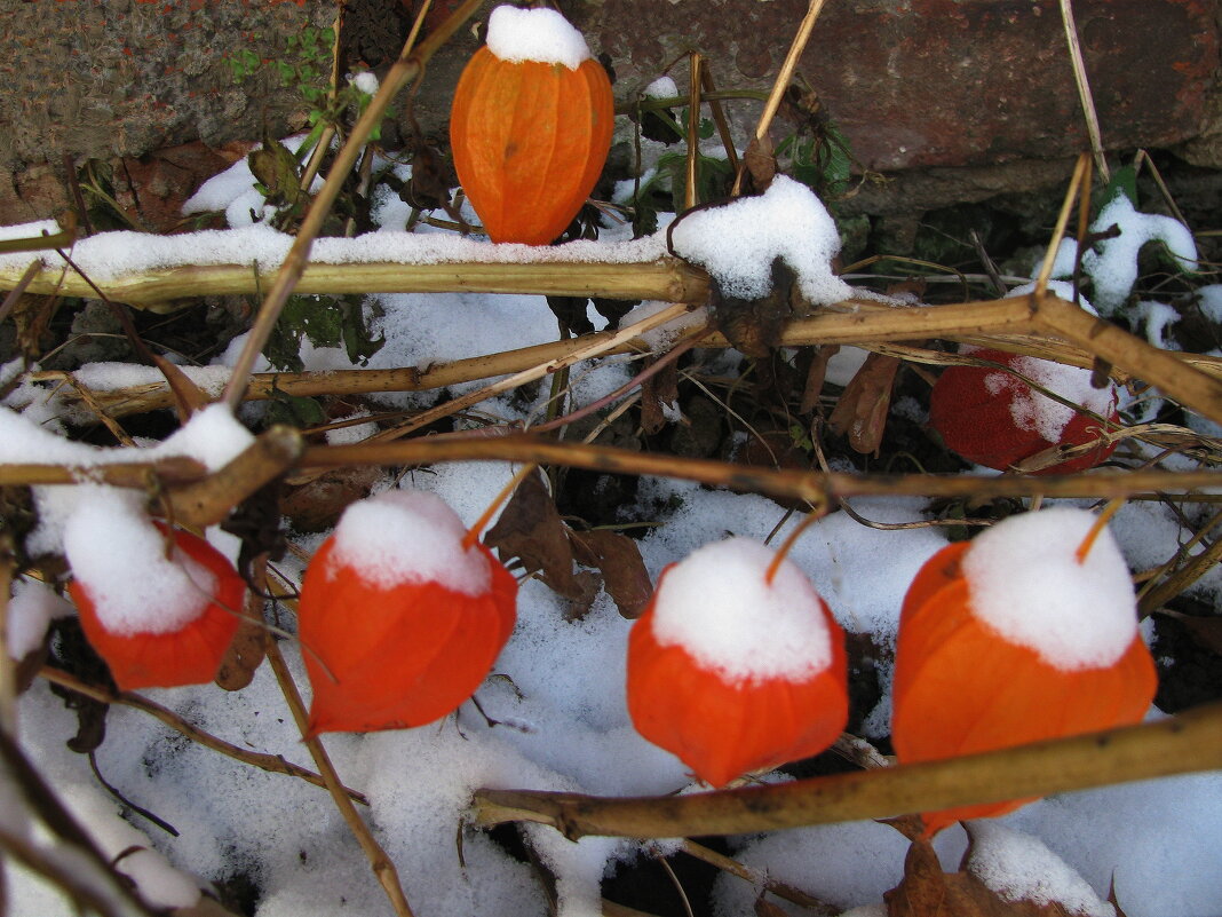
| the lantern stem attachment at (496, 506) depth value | 212 millimeters |
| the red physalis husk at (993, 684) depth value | 209 millimeters |
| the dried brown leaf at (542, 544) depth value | 255 millimeters |
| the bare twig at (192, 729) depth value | 278 millimeters |
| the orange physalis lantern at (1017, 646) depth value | 206 millimeters |
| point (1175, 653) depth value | 342 millimeters |
